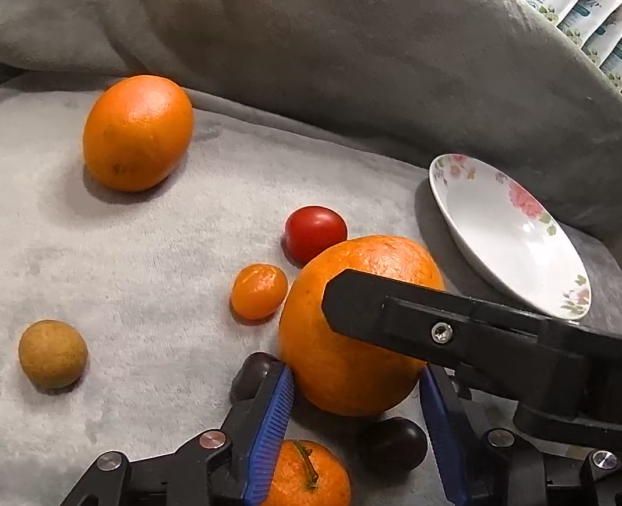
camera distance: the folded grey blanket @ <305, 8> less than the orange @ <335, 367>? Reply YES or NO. NO.
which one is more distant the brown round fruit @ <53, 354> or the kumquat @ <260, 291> The kumquat.
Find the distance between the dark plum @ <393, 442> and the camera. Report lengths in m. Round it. 0.12 metres.
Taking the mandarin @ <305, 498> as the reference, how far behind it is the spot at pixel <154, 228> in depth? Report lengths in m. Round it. 0.09 metres.
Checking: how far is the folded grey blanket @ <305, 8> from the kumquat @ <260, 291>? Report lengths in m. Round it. 0.20 metres.
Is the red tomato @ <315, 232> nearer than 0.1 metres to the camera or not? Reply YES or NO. NO.
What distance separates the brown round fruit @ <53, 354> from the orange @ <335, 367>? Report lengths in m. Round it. 0.10 metres.
